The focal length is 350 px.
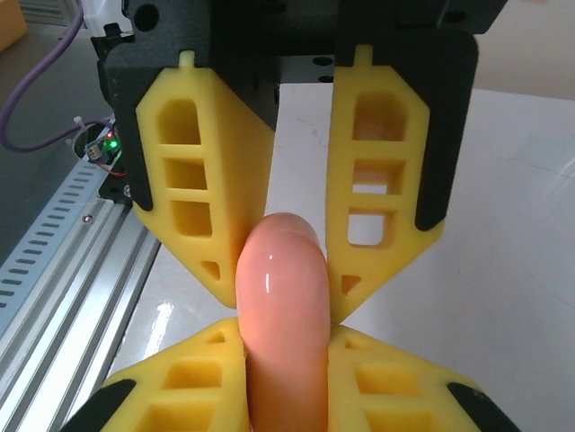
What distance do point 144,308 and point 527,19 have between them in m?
0.702

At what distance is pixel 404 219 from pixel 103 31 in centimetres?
34.8

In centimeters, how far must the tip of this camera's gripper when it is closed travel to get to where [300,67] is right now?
8.5

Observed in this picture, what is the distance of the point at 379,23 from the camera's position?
6.4 centimetres

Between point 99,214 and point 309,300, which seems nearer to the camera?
point 309,300

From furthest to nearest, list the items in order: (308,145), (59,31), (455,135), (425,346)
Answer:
(59,31), (308,145), (425,346), (455,135)

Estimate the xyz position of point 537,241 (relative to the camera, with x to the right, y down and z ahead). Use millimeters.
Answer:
(276, 28, 383)

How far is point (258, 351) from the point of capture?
73mm

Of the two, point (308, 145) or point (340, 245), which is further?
point (308, 145)

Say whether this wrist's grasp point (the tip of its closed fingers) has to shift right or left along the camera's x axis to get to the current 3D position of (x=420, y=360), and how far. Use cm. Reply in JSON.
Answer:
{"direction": "right", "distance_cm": 2.5}

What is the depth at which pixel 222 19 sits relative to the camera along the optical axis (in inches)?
2.93

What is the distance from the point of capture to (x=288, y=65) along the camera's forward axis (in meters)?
0.114

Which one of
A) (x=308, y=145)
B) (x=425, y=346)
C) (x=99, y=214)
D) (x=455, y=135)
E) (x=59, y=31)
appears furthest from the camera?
(x=59, y=31)

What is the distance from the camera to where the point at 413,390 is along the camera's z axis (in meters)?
0.062

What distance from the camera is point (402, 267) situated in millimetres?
78

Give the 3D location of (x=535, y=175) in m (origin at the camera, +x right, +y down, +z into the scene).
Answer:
(0.326, -0.053, 0.455)

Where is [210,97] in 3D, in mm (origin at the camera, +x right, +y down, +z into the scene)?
(-16, -25, 74)

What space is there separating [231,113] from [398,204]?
0.043 metres

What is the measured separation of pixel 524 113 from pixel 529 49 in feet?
0.476

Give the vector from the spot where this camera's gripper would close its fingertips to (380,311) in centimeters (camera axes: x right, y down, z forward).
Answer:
(8.4, 5.3, 22.4)

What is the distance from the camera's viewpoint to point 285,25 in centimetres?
9.5

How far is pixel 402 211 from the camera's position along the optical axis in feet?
0.244

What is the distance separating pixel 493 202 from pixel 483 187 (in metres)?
0.024

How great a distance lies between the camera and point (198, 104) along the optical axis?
7.4 centimetres

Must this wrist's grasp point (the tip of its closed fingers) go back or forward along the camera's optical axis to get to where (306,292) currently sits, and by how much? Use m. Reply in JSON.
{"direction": "back", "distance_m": 0.022}

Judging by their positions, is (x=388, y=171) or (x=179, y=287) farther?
(x=179, y=287)
